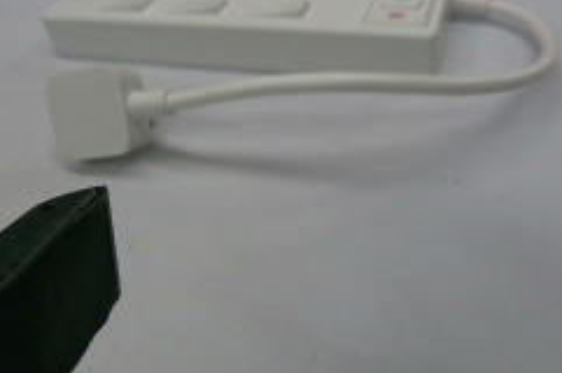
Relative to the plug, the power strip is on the right in the image.
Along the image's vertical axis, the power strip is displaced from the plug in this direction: up.
